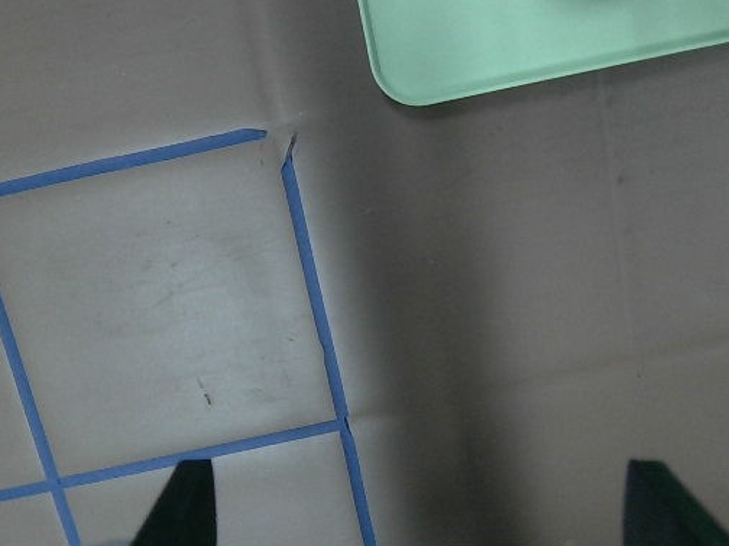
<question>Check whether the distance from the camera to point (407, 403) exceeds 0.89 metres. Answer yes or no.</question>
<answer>no</answer>
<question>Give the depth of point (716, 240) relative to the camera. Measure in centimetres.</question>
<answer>53.1 centimetres</answer>
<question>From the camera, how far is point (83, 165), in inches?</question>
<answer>19.6 inches</answer>
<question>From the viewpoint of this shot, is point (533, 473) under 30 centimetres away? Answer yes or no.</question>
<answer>no</answer>
